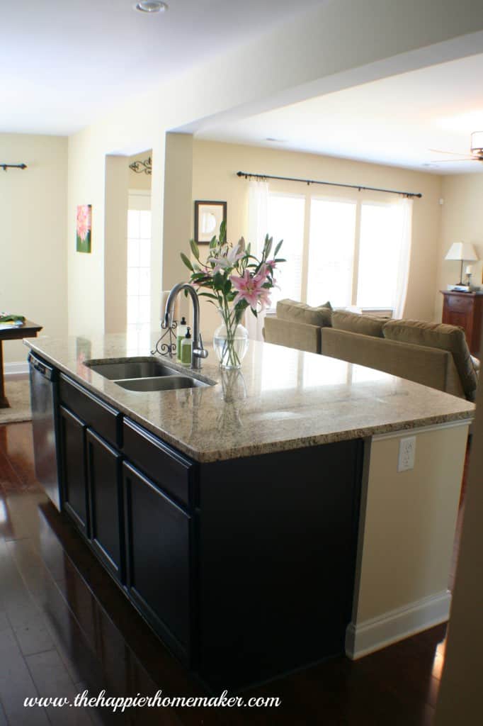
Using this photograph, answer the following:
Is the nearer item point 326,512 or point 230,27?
point 326,512

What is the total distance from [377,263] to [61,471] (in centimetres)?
692

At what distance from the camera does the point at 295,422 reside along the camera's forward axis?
2125mm

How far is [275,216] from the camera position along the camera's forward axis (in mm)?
8008

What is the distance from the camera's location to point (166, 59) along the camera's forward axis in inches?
163

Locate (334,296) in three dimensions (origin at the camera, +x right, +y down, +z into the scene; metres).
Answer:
(1.32, -0.95, 8.73)

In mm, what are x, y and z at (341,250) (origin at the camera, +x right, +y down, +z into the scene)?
(1416, -1587, 8703)

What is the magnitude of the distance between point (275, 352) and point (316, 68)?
1.53 meters

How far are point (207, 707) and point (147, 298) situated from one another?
19.7 ft

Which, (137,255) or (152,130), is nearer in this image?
(152,130)

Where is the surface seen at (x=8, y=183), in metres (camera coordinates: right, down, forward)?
(-2.62, -2.02, 6.93)

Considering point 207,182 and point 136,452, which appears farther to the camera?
point 207,182

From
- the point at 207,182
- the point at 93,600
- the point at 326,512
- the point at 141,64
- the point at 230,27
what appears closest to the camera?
the point at 326,512

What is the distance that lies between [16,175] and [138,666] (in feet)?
20.2

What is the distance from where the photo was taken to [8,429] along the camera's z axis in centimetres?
499

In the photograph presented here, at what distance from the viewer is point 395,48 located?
280 centimetres

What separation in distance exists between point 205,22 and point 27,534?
295cm

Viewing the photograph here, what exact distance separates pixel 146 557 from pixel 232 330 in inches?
43.3

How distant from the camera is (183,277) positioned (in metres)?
5.05

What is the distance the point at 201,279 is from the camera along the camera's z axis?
275 cm

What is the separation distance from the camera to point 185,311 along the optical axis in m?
5.22

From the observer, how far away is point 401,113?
5.65 m

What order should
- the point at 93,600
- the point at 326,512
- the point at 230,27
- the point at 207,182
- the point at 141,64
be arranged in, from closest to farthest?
the point at 326,512 → the point at 93,600 → the point at 230,27 → the point at 141,64 → the point at 207,182
